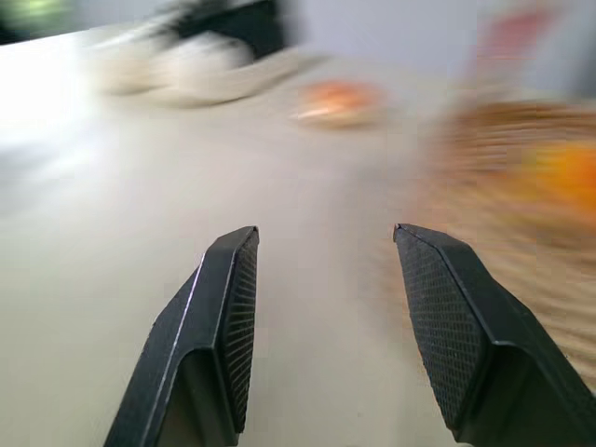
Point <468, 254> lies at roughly 7.5 cm from the camera.
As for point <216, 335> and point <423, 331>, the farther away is point <423, 331>.
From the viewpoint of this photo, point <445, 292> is 7.1 cm away.
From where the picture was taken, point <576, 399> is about 5.5 cm away.
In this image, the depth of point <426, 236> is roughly 8.6 cm.
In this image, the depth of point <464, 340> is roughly 6.4 cm.
